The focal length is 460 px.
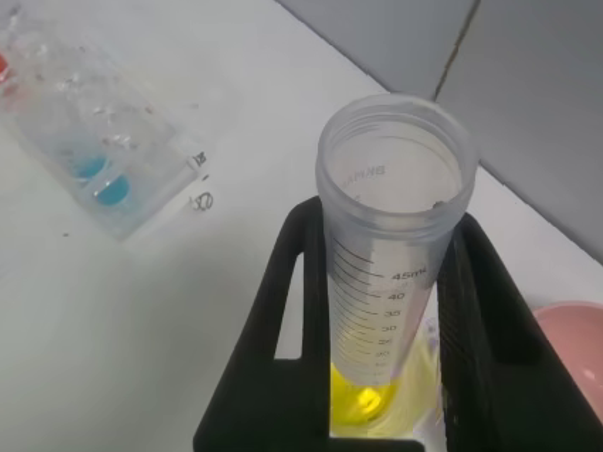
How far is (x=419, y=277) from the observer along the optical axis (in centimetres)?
11.4

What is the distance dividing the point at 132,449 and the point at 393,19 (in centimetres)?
36.9

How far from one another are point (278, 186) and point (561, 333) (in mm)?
245

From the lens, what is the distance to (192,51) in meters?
0.446

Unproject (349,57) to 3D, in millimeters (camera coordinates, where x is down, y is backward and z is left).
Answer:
(-159, -436, -46)

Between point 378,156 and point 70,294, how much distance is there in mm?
323

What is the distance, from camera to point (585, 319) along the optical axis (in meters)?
0.293

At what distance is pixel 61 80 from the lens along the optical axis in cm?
41.4

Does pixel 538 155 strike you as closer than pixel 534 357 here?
No

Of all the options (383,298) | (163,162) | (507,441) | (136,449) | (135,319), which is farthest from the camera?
(163,162)

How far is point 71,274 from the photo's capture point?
370 millimetres

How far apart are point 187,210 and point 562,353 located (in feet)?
1.019

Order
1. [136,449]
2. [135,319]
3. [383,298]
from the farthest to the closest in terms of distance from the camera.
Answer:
[135,319]
[136,449]
[383,298]

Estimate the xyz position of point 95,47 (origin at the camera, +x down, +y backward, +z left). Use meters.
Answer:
(-0.164, -0.441, 0.187)

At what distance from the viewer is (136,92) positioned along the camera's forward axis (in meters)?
0.423

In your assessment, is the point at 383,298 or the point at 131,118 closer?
the point at 383,298

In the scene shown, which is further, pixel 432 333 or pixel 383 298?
pixel 432 333

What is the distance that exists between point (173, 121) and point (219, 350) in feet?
0.663

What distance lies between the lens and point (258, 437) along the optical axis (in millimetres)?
68

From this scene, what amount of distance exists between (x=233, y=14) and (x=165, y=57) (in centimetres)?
8.0

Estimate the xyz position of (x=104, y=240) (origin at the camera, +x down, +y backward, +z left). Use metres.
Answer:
(0.012, -0.380, 0.156)

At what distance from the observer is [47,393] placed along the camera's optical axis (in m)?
0.339

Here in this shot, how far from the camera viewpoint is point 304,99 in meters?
0.426
